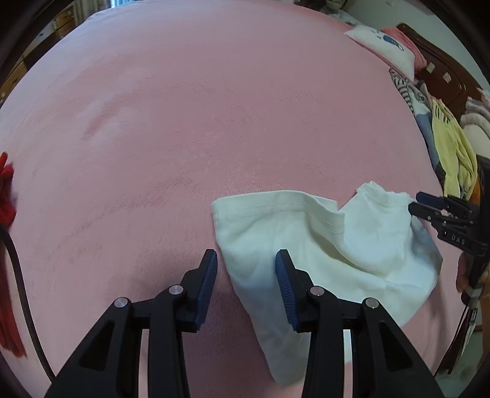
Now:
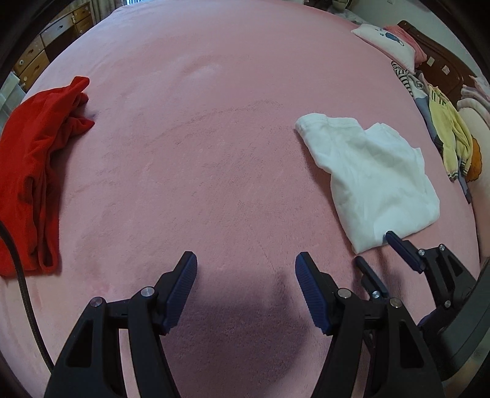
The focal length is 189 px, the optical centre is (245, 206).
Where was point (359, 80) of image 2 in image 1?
[348, 103]
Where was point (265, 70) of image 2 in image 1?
[190, 112]
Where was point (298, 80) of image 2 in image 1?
[242, 121]
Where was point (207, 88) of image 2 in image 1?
[100, 167]
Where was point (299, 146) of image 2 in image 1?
hidden
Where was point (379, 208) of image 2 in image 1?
hidden
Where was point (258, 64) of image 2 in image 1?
[184, 102]
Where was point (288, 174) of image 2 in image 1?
hidden
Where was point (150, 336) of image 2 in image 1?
on the gripper
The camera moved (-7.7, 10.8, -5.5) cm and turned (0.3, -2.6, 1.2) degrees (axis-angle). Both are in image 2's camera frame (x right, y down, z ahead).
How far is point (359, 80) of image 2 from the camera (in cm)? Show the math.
Match in image 1: (348, 103)
Lens distortion: too large to triangulate
Depth by eye ≈ 29.4 cm
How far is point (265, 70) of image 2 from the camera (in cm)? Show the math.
Match in image 1: (190, 112)
Lens distortion: too large to triangulate
Depth by eye ≈ 22.1 cm
